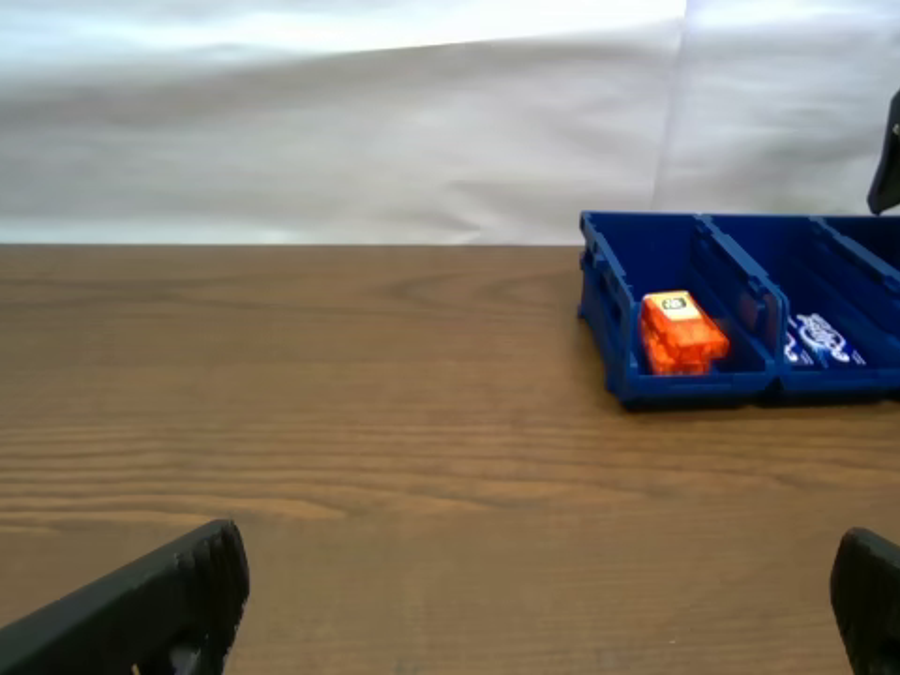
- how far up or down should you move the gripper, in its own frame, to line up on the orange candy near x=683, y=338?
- Down: 10.3 cm.
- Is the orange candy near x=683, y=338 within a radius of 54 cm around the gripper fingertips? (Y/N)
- Y.
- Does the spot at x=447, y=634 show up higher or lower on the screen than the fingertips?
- Lower.
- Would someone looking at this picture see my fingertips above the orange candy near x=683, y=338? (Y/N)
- N.
